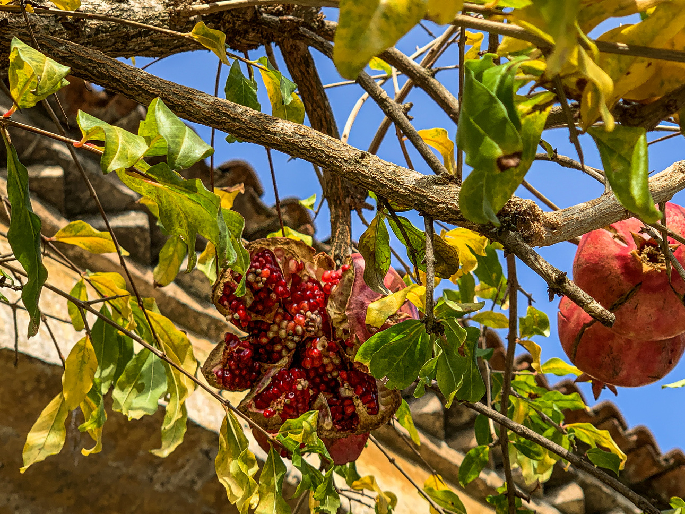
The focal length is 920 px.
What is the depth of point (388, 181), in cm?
39.3
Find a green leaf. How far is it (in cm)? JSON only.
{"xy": [236, 467], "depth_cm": 46.3}
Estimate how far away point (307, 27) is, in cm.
57.4
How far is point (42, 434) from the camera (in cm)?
51.8
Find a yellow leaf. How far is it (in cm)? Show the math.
Position in the image: (46, 433)
Edge pixels: (22, 473), (62, 394)
Span in the image = √((62 - 22)² + (473 - 394)²) = 89 px
Physical span ≈ 5.0 cm
Depth = focal length × physical span / span in the image = 920 × 5.0 / 89 = 51.7 cm
